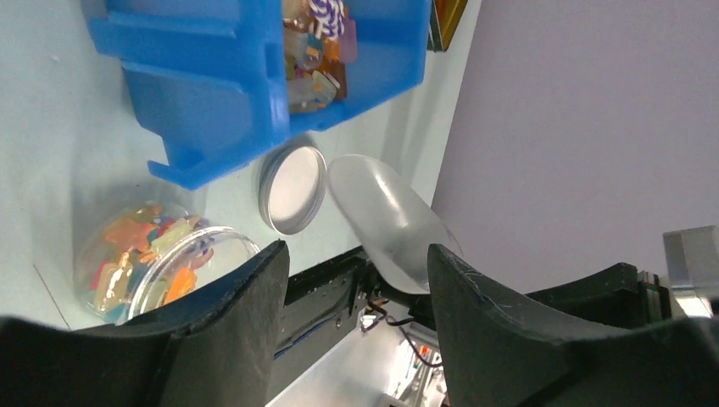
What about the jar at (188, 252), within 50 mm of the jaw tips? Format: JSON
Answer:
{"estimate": false}
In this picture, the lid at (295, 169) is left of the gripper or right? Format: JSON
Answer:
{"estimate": "left"}
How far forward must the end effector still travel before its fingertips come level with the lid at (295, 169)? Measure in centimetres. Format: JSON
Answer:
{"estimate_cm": 15.6}
